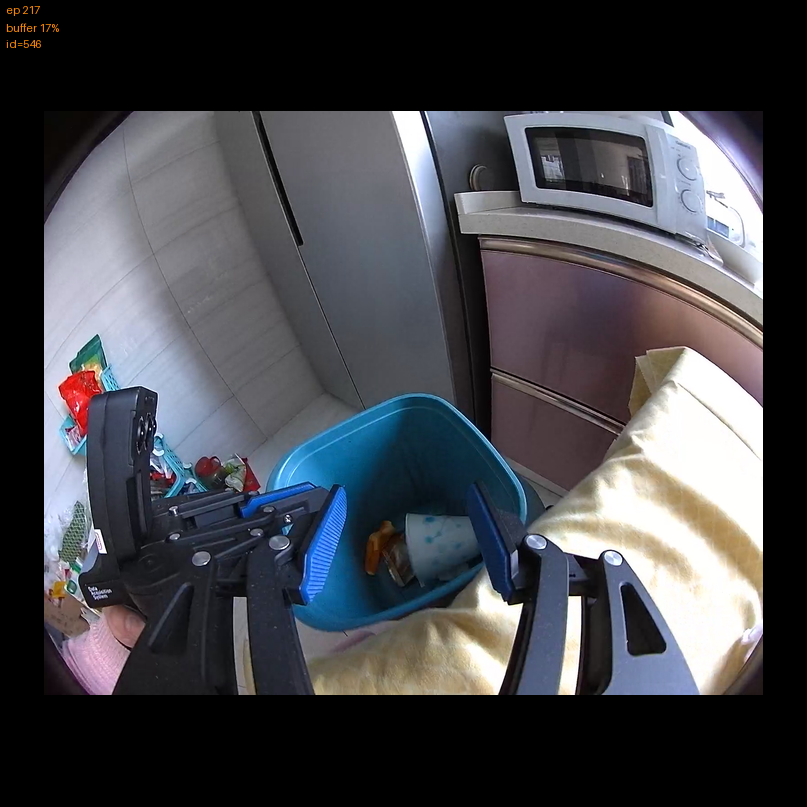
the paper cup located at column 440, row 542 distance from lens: 29.7cm
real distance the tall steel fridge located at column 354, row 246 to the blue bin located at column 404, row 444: 49.8cm
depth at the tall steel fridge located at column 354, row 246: 54.0cm
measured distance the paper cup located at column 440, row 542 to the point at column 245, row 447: 132.8cm
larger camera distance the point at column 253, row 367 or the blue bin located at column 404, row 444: the point at column 253, row 367
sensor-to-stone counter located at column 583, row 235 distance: 28.4cm
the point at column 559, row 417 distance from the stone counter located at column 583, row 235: 41.3cm
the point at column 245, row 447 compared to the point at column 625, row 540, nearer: the point at column 625, row 540
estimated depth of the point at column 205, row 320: 90.6cm
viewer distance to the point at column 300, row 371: 135.5cm
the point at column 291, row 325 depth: 117.9cm
